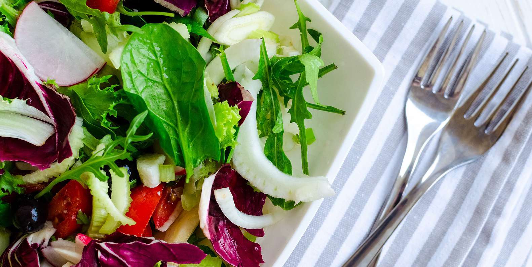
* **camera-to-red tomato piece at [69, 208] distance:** 240 millimetres
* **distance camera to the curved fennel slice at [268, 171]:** 252 millimetres
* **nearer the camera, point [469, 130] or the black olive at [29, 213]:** The black olive at [29, 213]
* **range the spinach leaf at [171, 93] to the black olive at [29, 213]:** 84 millimetres
